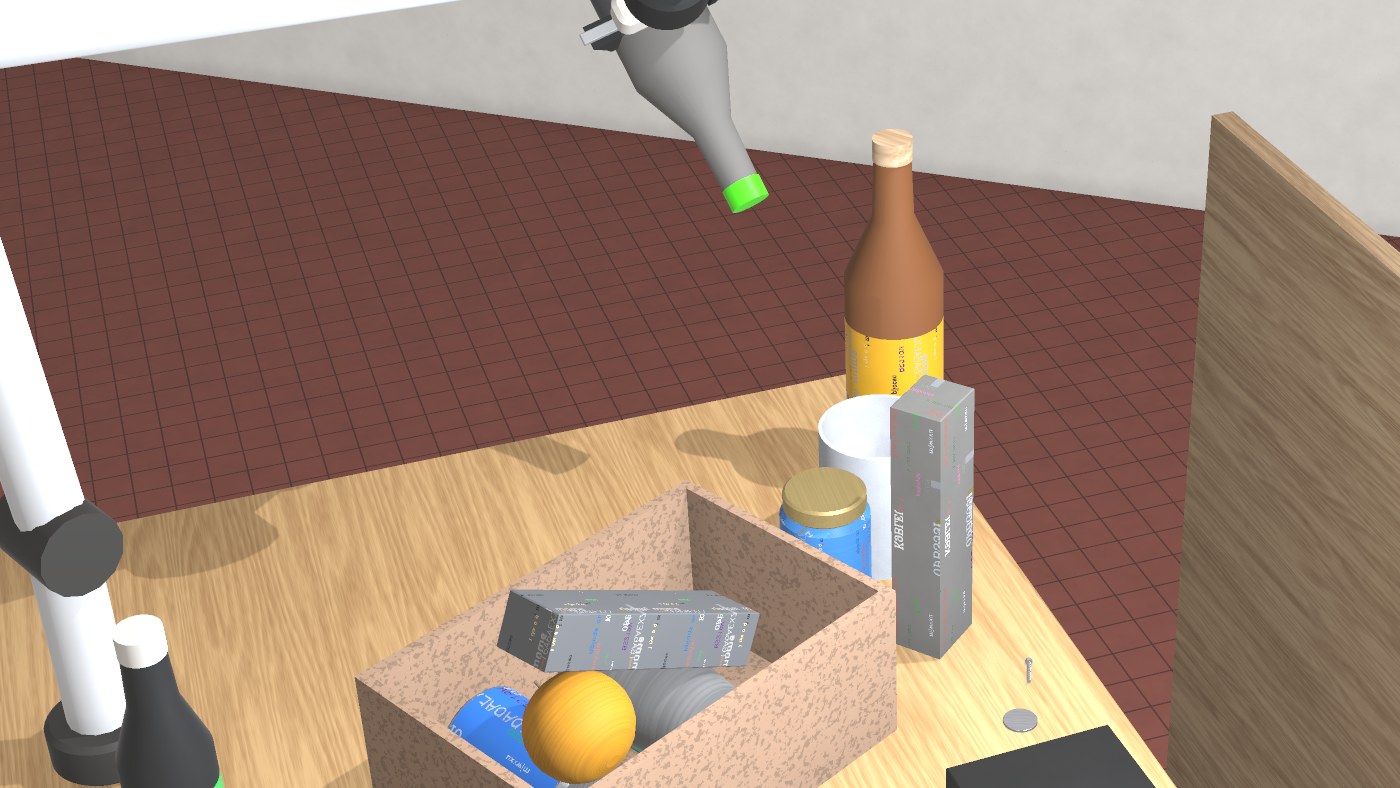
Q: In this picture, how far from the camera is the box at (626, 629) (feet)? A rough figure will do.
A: approximately 5 feet
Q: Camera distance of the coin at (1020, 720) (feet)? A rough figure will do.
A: approximately 5 feet
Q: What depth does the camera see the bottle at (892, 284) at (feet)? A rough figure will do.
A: approximately 6 feet
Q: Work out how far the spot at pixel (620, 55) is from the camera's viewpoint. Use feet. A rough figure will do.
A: approximately 6 feet
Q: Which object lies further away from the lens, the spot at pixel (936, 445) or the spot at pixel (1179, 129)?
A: the spot at pixel (1179, 129)
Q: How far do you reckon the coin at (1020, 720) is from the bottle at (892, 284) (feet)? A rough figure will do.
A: approximately 1 foot
